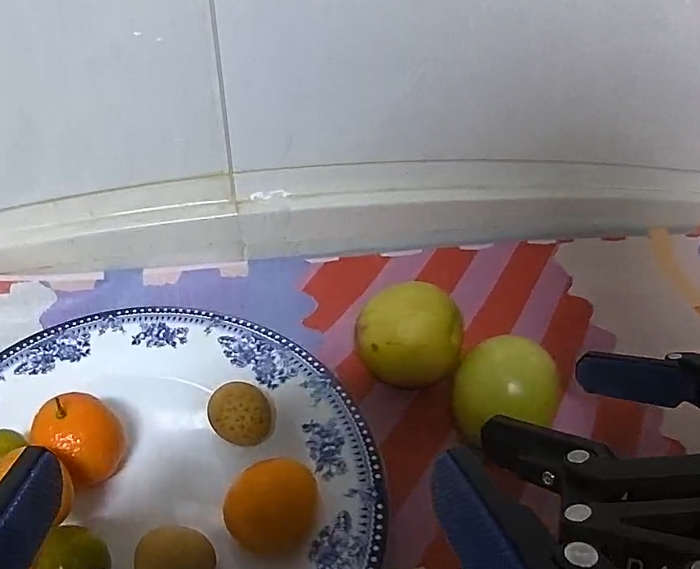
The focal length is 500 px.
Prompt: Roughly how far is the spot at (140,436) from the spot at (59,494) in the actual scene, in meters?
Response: Roughly 0.111 m

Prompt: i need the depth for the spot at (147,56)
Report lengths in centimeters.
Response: Roughly 22.3 cm

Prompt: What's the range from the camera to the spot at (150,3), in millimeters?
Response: Roughly 206 mm

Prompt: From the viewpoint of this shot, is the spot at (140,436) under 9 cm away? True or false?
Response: False

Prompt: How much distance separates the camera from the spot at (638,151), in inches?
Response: Roughly 12.8 in

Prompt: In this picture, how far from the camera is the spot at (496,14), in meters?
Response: Roughly 0.249 m

